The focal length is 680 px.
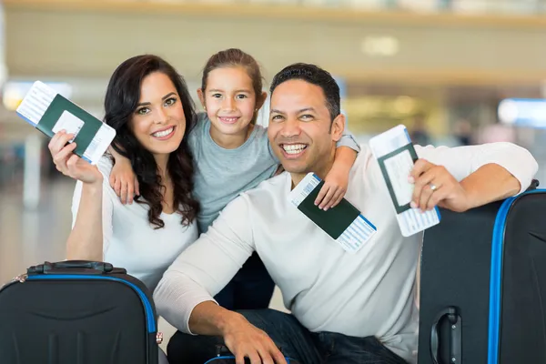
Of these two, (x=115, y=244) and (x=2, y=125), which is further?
(x=2, y=125)

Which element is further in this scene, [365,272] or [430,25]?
[430,25]

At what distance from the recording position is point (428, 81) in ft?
45.8

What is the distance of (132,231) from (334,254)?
0.79 m

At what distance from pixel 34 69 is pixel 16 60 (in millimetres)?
319

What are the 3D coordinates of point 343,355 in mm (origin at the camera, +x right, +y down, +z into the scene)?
(231, 568, 2234)

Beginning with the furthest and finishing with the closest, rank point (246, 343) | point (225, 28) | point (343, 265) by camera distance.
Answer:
point (225, 28), point (343, 265), point (246, 343)

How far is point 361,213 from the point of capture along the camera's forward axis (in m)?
2.29

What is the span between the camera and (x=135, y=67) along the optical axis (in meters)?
2.61

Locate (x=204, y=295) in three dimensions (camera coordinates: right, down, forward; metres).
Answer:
(-0.22, 0.37, 2.21)

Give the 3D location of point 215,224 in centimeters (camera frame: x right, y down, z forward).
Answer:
(-21, 15, 249)

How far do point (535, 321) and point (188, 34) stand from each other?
36.5ft

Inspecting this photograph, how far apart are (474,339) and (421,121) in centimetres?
1480

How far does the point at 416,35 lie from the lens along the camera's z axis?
1314 centimetres

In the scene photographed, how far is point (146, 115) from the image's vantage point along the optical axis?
2.63 metres

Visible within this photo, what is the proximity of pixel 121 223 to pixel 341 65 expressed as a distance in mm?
11125

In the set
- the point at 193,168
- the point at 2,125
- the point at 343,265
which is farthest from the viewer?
the point at 2,125

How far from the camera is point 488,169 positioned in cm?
197

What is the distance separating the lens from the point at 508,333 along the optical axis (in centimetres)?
185

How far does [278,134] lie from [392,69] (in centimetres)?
1144

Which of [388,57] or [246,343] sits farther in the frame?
[388,57]

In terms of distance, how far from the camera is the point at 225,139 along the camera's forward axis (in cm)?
287

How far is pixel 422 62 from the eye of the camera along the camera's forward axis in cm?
1324
